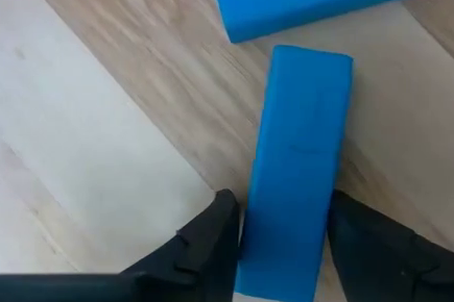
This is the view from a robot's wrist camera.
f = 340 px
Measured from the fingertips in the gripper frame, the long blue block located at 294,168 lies 3 mm right, 17 mm up and 7 mm back.
